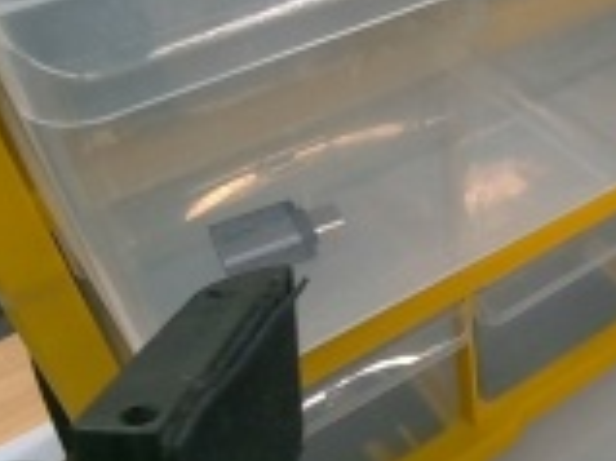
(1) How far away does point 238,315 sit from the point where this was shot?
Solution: 9.1 cm
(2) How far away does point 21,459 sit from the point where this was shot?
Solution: 42.4 cm
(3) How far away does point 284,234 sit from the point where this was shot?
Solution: 14.2 cm
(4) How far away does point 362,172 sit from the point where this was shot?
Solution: 14.3 cm
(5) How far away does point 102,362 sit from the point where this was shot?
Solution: 23.4 cm
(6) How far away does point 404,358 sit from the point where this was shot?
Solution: 30.1 cm
